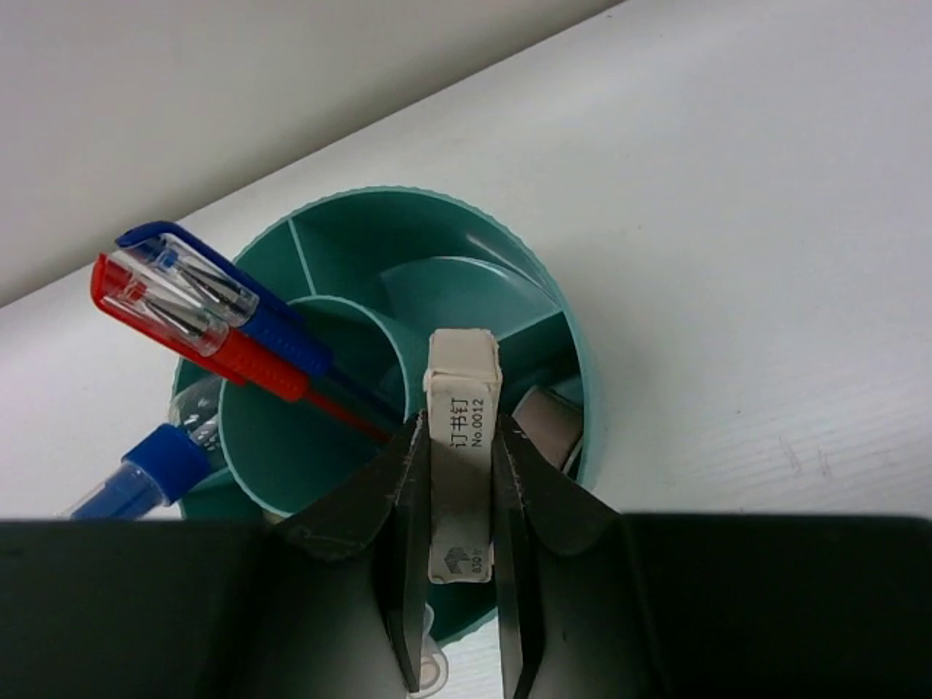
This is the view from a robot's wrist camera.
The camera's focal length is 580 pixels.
Where in the image do you see a small white block, and how far from the camera (in centimetres)? It may not be in the frame, in which case answer "n/a".
=> (460, 382), 11.9 cm
